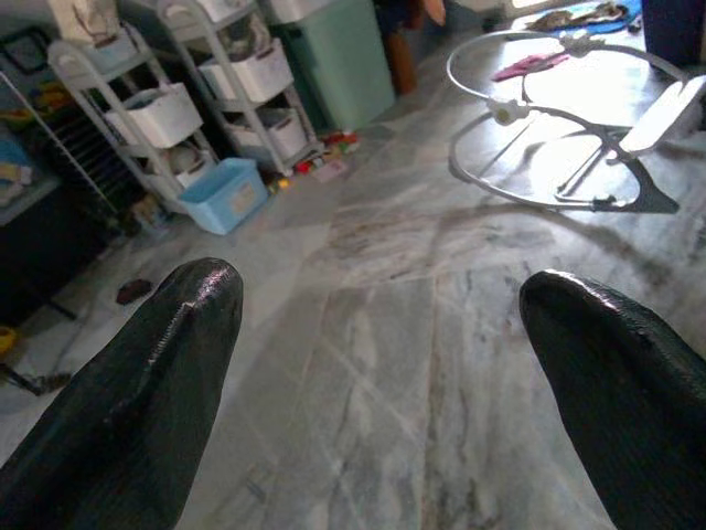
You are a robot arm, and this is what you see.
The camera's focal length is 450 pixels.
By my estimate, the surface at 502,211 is 1.259 metres from the camera.
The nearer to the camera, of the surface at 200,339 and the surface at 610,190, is the surface at 200,339.
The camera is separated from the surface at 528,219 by 1.200 metres.
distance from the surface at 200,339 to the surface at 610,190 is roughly 1.314 metres
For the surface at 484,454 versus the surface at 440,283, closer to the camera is the surface at 484,454.
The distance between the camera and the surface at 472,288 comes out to 1.086 metres.
